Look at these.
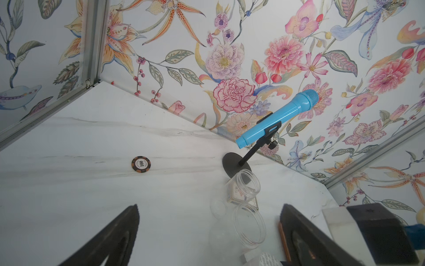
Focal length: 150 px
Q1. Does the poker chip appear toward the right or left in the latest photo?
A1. left

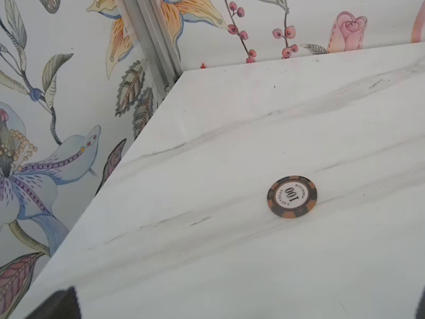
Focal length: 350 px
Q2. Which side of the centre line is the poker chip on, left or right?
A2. right

